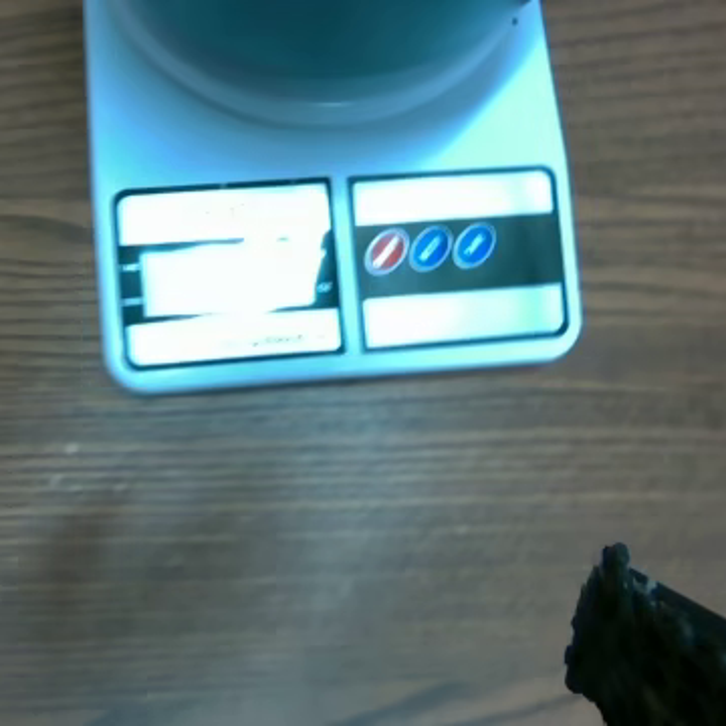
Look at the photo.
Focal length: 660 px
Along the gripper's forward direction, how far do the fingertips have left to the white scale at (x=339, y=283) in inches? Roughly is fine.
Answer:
5
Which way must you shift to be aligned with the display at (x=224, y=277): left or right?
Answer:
left
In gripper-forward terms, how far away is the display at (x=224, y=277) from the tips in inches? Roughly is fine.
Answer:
5
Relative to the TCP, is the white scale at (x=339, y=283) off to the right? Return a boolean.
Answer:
True
